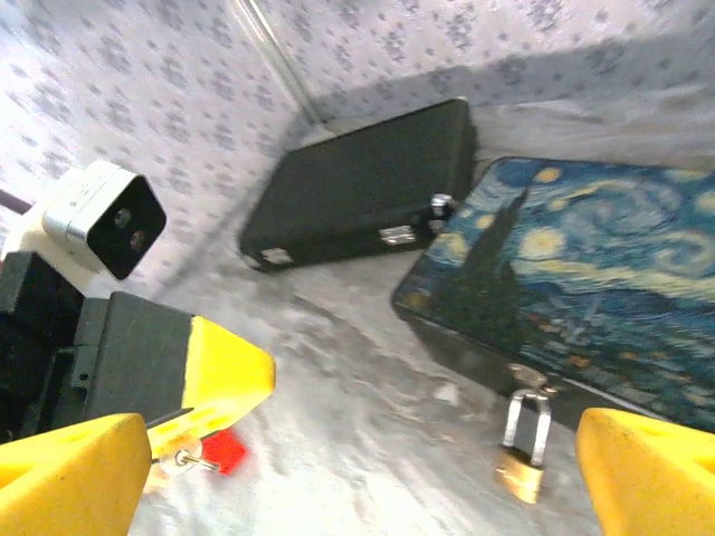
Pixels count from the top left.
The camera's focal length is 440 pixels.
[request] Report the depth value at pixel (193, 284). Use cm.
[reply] Its depth is about 68.3 centimeters.
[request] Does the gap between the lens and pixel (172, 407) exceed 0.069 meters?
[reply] Yes
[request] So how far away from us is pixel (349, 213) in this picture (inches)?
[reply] 19.0 inches or so.
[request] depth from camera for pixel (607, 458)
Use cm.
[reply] Roughly 8.4 centimeters.
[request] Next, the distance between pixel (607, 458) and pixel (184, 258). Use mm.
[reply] Roughly 780 millimeters.
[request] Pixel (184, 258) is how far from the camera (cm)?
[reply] That's 77.5 centimeters.
